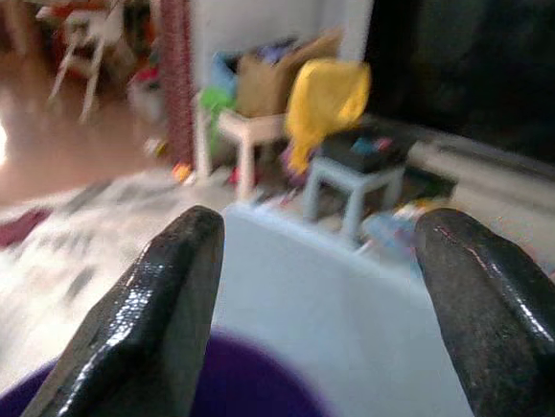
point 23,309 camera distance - 43in
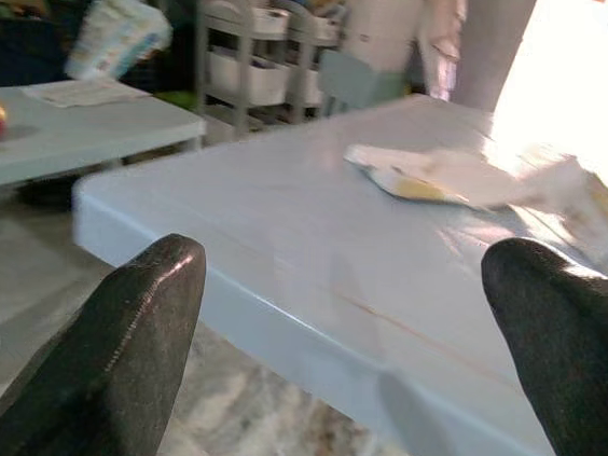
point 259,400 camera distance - 40in
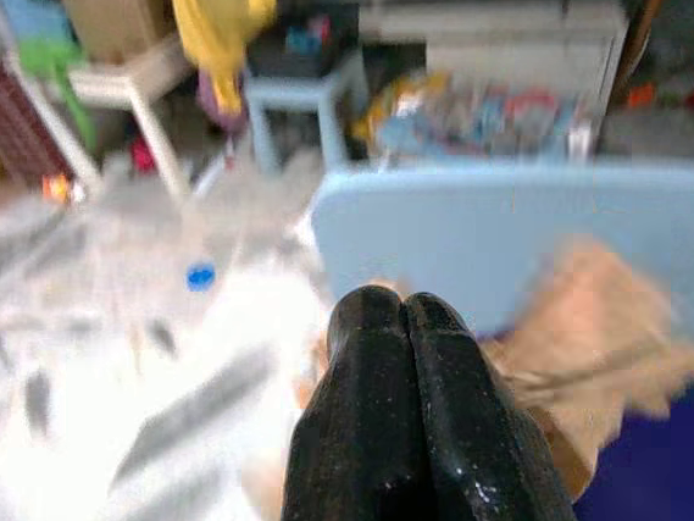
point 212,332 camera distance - 43in
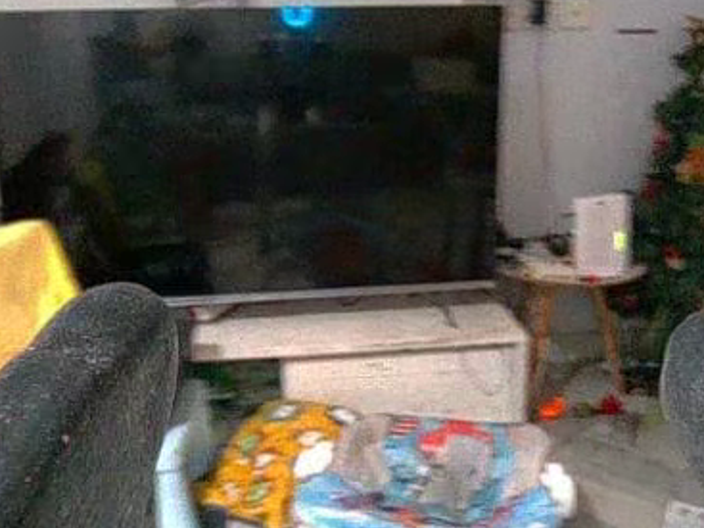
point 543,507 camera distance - 41in
